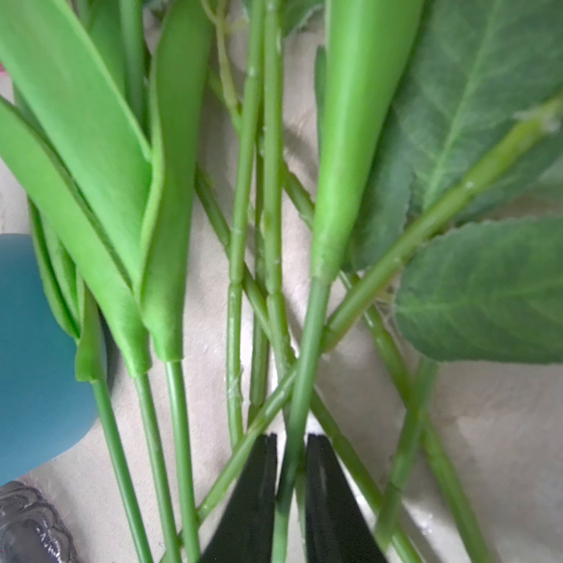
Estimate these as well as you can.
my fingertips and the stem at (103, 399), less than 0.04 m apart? nope
